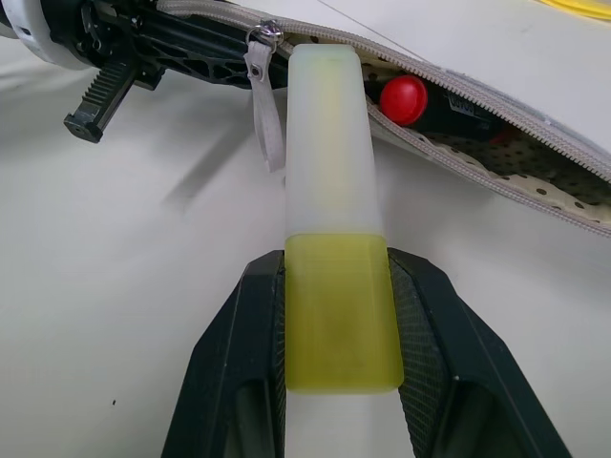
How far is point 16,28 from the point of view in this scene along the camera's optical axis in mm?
149

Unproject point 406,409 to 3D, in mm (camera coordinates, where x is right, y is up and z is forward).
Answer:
(22, -37, 77)

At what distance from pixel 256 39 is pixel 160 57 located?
0.166ft

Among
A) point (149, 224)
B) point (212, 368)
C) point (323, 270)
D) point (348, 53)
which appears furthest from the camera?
point (149, 224)

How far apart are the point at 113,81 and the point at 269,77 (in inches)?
2.76

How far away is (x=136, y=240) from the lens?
0.633ft

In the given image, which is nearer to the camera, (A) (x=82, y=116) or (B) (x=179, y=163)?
(A) (x=82, y=116)

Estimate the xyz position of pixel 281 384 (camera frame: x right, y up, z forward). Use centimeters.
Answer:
(-0.4, -2.8, 6.7)

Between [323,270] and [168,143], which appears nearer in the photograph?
[323,270]

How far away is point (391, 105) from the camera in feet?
0.479

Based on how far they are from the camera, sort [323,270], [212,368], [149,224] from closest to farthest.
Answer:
[212,368], [323,270], [149,224]

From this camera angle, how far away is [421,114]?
0.145 metres

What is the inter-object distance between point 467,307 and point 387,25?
307 millimetres

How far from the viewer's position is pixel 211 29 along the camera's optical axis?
0.156 meters

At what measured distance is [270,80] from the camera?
0.165 m

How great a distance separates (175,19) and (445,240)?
16.2cm

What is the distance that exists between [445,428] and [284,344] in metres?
0.032

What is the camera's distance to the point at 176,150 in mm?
220

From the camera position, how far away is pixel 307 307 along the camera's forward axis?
0.082m

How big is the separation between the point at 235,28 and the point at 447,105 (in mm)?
91

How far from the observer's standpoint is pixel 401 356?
0.077 m

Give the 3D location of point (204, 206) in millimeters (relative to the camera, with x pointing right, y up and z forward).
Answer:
(-52, 12, 204)

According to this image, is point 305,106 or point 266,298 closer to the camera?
point 266,298
